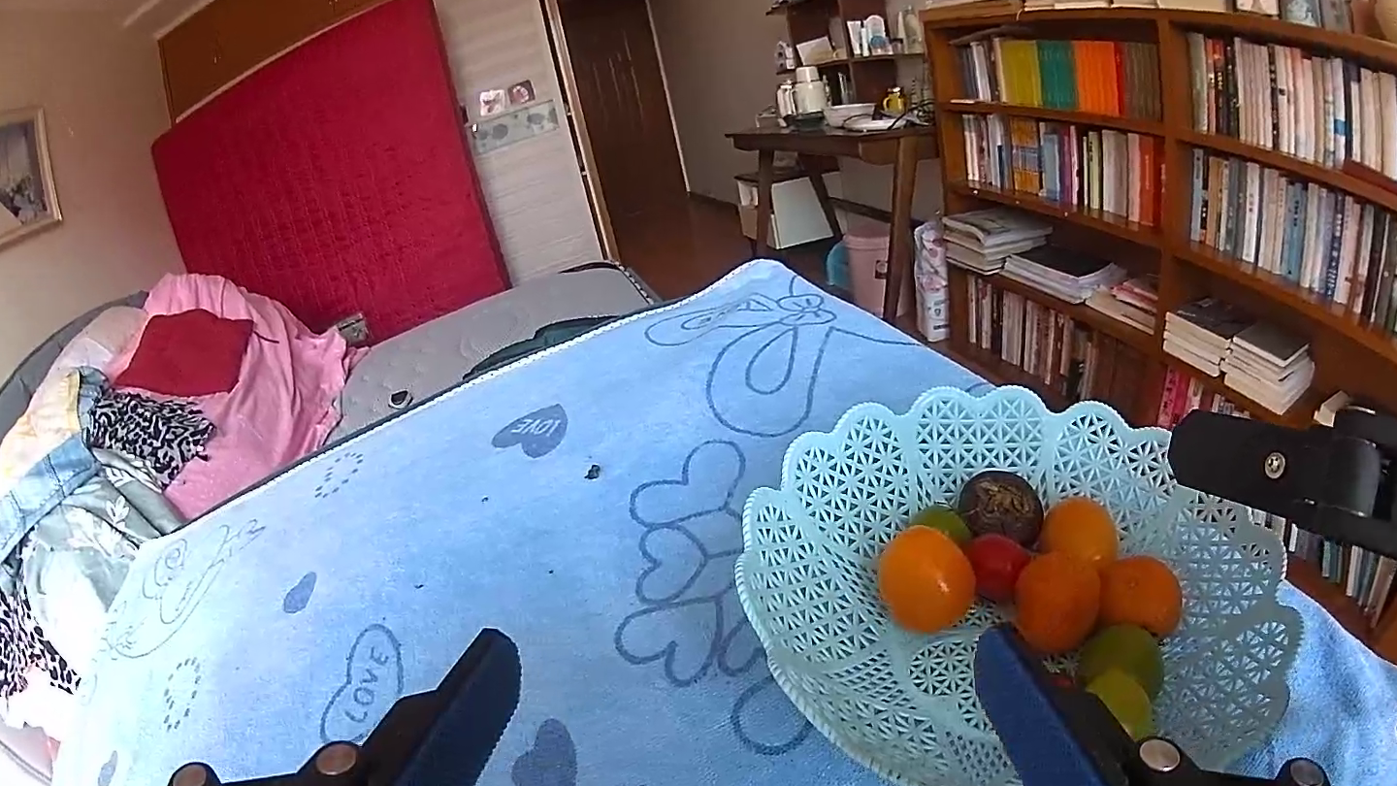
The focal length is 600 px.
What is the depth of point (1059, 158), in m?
1.24
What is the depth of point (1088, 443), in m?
0.26
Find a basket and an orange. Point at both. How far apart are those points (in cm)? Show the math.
Basket: at (890, 694), depth ≈ 20.1 cm
Orange: at (923, 571), depth ≈ 21.0 cm
Gap across the image ≈ 4.6 cm
Depth gap = 21.0 − 20.1 = 0.9 cm
Total distance = √(gap across the image² + depth gap²) = √(4.6² + 0.9²) = 4.7 cm
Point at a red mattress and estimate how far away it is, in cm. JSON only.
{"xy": [324, 185], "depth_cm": 216.0}
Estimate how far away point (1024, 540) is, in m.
0.24
